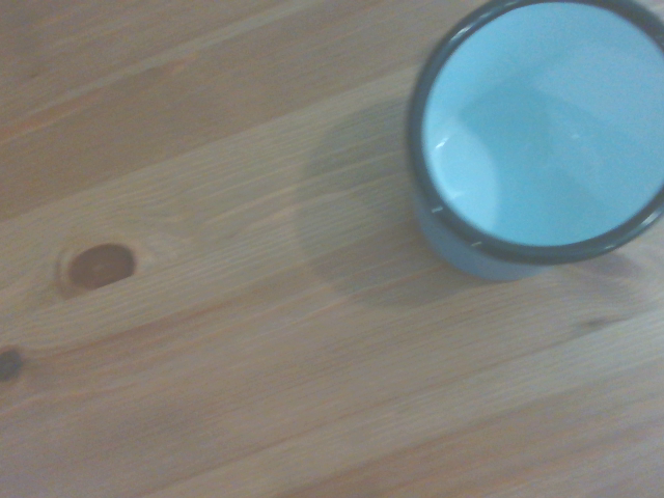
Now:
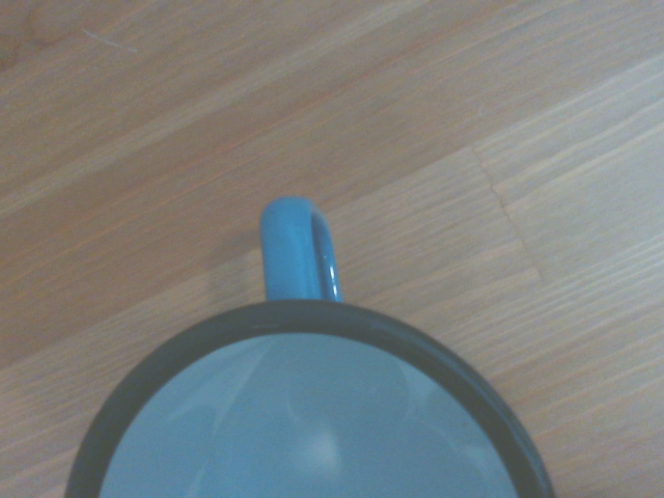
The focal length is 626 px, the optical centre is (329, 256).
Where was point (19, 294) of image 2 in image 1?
[245, 88]
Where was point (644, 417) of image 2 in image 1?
out of view
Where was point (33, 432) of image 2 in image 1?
[251, 180]
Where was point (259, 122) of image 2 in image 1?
out of view
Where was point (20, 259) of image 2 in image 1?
[247, 65]
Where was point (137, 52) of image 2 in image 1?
out of view
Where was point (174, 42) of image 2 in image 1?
out of view
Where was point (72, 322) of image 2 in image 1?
[283, 108]
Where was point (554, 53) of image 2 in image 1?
out of view
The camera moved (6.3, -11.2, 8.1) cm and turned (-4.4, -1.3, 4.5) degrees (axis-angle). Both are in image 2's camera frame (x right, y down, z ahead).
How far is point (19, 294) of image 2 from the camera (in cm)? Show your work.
In image 1: (245, 88)
Lens distortion: small
Corrected for the turn = (245, 88) rotated by (4.4, 1.3, -4.5) degrees = (243, 43)
Parallax in y = 43 - 294 = -251 px
Pixels from centre = 43 - 256 = -213 px
Depth = (focal length × move down - pixels from centre × move ahead) / parallax = (626 × (-11.2) - (-213) × 8.1) / (-251) = (-7011.2 - (-1725.3)) / (-251) = -5285.9 / (-251) = 21.1 cm
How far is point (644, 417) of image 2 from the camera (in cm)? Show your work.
In image 1: out of view, so can't triangulate
Depth by eye ≈ 18.3 cm
